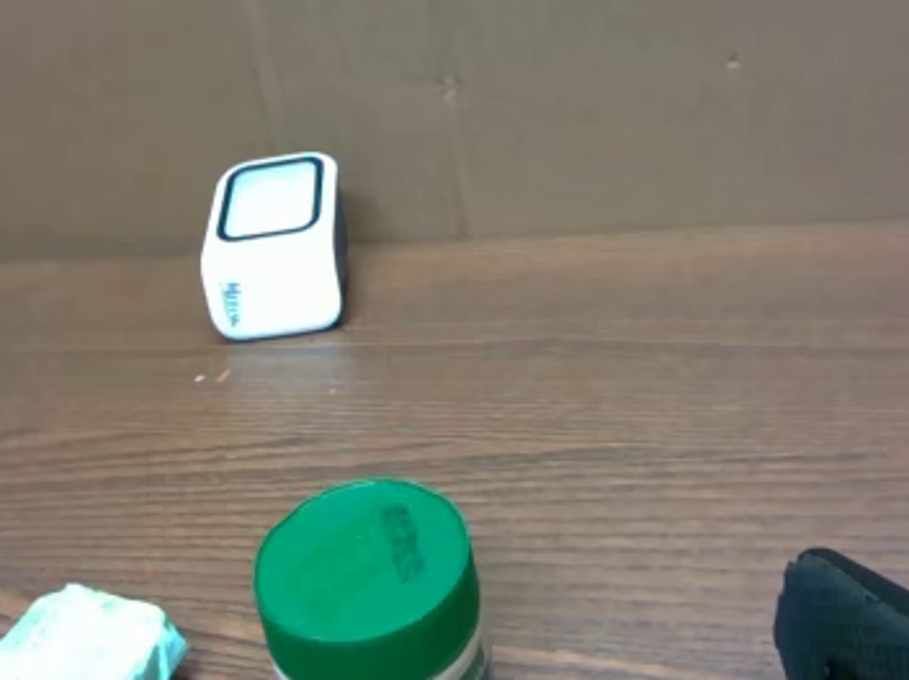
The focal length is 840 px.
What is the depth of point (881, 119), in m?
0.53
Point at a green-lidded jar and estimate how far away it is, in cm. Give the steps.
Position in the image: (366, 567)
Endpoints: (266, 637), (480, 607)
Span in pixels = sqrt((480 - 266)^2 + (637 - 607)^2) = 216 px
True span: about 6.1 cm
Distance = focal length * true span / span in pixels = 840 * 6.1 / 216 = 23.7 cm
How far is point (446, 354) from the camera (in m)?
0.50
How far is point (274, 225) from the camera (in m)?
0.56
